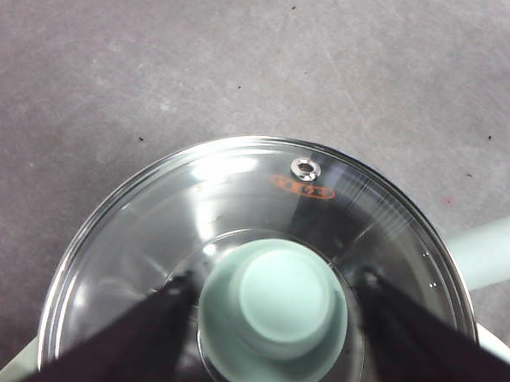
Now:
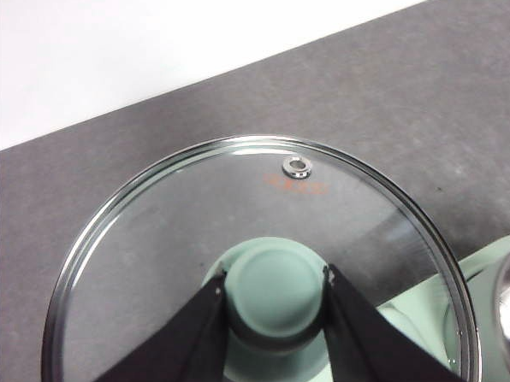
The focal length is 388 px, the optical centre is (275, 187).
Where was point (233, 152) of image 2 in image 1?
moved
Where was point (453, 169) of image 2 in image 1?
[157, 106]
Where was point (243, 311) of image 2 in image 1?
moved
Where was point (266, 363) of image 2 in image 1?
moved
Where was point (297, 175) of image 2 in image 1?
moved
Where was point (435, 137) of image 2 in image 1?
[128, 69]
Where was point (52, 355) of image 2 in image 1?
moved
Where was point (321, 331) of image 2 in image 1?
on the gripper
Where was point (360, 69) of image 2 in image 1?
[10, 4]
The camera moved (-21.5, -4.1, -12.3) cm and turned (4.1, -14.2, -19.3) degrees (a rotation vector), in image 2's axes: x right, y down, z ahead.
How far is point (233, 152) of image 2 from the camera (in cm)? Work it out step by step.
Match in image 1: it moved, so can't triangulate
Estimated depth ≈ 17.5 cm
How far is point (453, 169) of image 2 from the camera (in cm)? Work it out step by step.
Match in image 1: (157, 106)
Lens distortion: small
With the camera's turn undone = (157, 106) rotated by (-4.1, 14.2, 19.3) degrees = (283, 119)
Disparity in x = 283 - 453 = -170 px
Pixels from centre = 283 - 275 = 8 px
Depth = (focal length · move right - pixels from centre · move ahead) / disparity = (388 · (-21.5) - 8 · (-12.3)) / (-170) = (-8342 - (-98.4)) / (-170) = -8243.6 / (-170) = 48.5 cm
